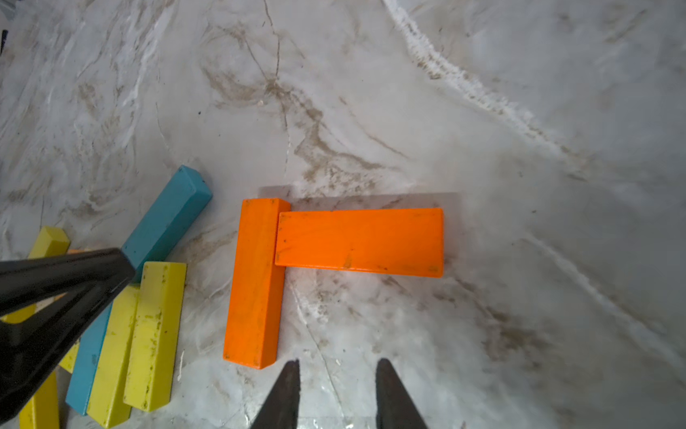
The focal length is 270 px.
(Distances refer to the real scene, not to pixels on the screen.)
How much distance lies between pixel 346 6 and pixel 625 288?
0.204 metres

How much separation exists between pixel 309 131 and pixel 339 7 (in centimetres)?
8.3

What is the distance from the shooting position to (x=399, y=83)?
158 mm

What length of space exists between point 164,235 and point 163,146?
0.280ft

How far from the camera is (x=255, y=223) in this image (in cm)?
16.3

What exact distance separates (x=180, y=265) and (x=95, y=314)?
6.3 centimetres

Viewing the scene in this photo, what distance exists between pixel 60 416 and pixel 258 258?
250 millimetres

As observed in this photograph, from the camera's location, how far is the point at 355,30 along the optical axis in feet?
0.583

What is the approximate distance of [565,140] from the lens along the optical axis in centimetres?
12.2

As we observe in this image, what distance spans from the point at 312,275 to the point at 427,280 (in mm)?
64

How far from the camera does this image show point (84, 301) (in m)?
0.133

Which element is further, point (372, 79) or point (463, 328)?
point (372, 79)

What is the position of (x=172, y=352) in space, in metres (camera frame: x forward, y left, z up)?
(0.187, 0.120, -0.091)

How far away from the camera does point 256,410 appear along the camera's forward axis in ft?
0.508

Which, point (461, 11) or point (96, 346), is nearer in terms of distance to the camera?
point (461, 11)

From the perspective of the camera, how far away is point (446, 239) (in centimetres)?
13.3

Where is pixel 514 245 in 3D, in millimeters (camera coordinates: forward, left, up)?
(121, -76, -13)

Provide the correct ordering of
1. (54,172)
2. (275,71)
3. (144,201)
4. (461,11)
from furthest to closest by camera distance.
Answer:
1. (54,172)
2. (144,201)
3. (275,71)
4. (461,11)

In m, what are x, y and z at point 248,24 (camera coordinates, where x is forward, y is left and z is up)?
(0.222, 0.078, 0.144)

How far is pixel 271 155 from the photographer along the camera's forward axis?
0.187 metres

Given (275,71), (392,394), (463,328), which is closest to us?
(392,394)

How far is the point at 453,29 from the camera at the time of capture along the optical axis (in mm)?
152

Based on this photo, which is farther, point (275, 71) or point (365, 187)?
point (275, 71)
